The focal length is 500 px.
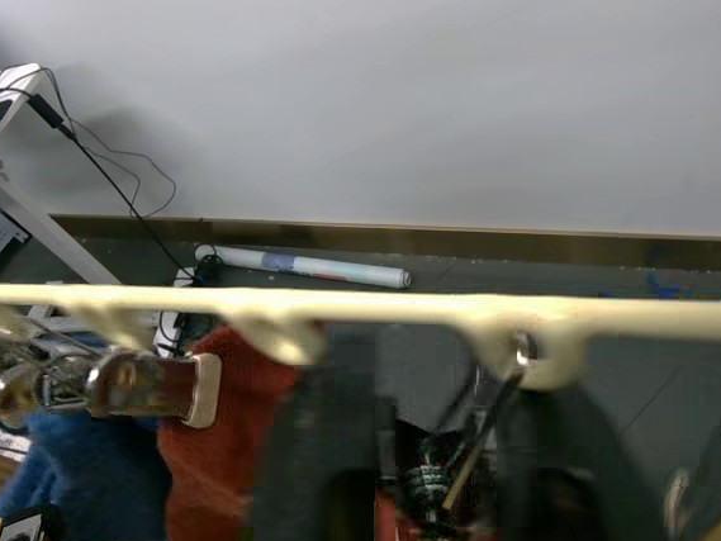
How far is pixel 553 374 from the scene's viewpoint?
68 millimetres

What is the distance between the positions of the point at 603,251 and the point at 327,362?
102.8cm

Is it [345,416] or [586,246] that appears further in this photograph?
[586,246]

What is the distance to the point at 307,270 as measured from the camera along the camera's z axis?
1.179 m

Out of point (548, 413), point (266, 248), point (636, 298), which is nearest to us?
point (548, 413)

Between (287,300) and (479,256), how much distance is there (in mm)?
1054

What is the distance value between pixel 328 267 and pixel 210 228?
1.277 feet

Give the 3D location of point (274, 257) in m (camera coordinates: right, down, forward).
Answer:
(-0.209, -0.031, 1.217)

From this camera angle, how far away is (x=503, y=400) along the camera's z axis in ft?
0.225

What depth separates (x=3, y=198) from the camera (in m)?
0.923

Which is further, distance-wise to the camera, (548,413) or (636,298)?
(636,298)

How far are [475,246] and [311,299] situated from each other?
1031mm

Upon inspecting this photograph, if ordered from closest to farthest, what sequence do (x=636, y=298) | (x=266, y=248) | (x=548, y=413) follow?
(x=548, y=413) < (x=636, y=298) < (x=266, y=248)

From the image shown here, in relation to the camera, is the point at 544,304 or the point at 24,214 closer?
the point at 544,304

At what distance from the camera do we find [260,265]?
4.039 ft

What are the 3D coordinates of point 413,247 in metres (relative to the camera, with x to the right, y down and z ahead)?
(0.123, -0.052, 1.141)

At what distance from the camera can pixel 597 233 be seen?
0.968 m

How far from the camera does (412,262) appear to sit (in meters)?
1.143

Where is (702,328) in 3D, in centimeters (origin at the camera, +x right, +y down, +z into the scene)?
(5.1, 0.9, 7.2)

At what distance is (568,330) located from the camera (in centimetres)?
6.6

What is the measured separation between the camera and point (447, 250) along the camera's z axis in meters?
1.113

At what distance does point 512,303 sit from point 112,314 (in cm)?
7.4
